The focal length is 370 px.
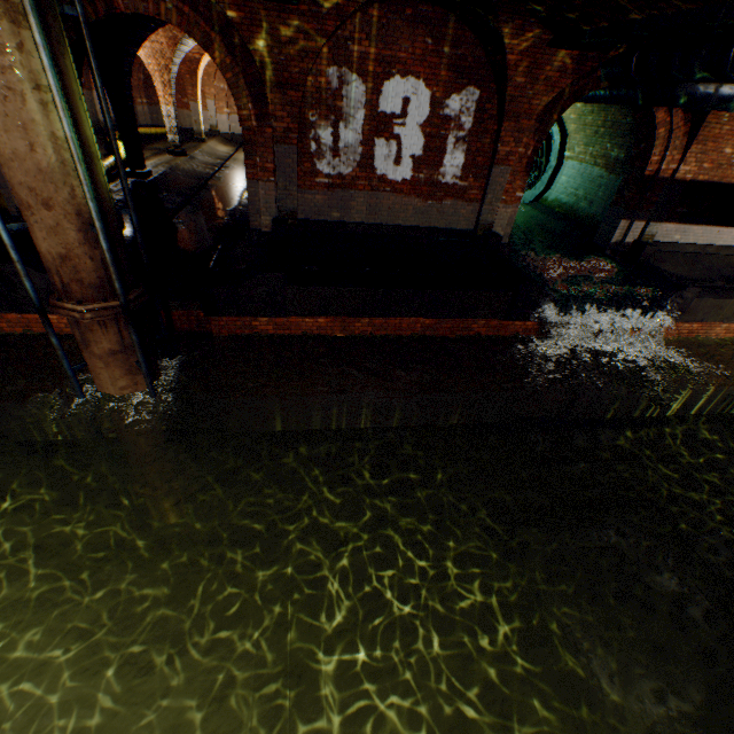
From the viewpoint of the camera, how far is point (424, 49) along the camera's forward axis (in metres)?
7.34

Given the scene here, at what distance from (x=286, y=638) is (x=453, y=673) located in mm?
3254

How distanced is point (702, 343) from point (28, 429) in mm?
17725

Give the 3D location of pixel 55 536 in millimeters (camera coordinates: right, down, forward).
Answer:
(-6751, 3668, 7957)

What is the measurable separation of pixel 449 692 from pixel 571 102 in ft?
40.9

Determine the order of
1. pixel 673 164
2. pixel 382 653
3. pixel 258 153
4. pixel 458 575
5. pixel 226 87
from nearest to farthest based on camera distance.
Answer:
pixel 382 653
pixel 258 153
pixel 458 575
pixel 673 164
pixel 226 87

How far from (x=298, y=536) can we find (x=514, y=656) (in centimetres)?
502

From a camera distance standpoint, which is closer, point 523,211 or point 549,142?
point 549,142

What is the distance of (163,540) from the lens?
813 cm

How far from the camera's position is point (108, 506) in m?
8.52

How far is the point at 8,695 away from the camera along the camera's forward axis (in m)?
6.02

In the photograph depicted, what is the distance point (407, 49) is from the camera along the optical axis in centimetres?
730

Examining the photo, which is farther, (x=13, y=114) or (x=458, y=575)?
(x=458, y=575)

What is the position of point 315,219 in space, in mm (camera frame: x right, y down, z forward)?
(-1247, -3602, 8969)

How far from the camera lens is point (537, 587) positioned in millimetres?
8234

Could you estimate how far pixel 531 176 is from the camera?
15.0m

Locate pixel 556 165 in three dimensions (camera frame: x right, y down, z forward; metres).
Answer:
(6.95, -7.37, 13.45)

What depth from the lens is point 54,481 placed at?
8648mm

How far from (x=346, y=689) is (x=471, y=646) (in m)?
2.59

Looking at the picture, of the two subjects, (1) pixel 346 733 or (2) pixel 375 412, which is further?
(2) pixel 375 412

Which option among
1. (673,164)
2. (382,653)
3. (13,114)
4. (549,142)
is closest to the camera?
(13,114)

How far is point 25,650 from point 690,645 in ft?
42.6

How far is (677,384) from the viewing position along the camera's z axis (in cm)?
1132
